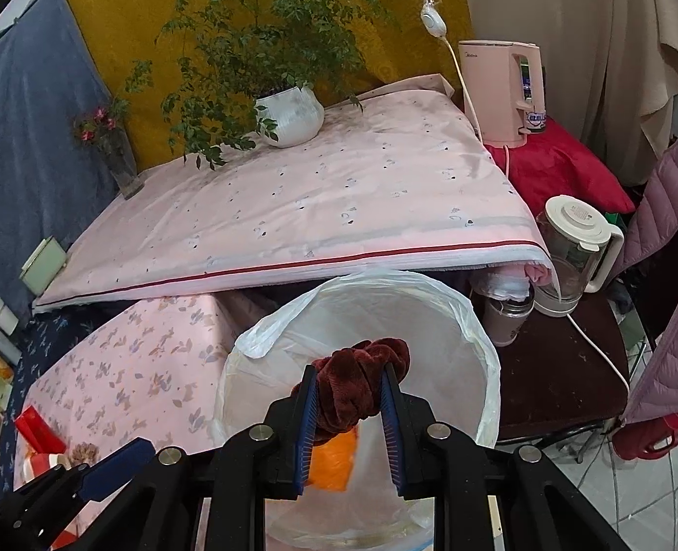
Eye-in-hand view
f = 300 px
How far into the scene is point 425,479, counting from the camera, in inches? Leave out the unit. 2.4
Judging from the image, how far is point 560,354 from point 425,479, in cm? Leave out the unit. 56.6
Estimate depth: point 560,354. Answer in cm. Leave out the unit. 44.9
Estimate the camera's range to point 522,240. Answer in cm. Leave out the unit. 27.0
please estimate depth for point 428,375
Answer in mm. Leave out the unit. 348
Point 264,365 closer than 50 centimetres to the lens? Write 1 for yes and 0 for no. 1
